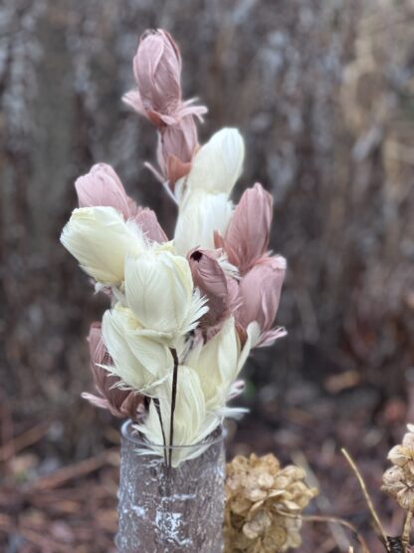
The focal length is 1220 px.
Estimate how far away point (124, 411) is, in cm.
115.9
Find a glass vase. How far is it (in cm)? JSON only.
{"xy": [170, 497], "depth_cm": 115.0}
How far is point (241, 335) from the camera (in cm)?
116.3
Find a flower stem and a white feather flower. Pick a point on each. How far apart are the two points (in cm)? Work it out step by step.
Flower stem: pixel (173, 401), depth ~ 110.3 cm
White feather flower: pixel (183, 417), depth ~ 113.5 cm
Difference across the image ~ 2.1 cm
Depth difference = 113.5 - 110.3 = 3.2 cm
Distance = sqrt(difference across the image**2 + depth difference**2) = sqrt(2.1**2 + 3.2**2) = 3.8 cm
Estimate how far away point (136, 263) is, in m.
1.045
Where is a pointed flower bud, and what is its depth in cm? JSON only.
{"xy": [108, 382], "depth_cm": 114.1}
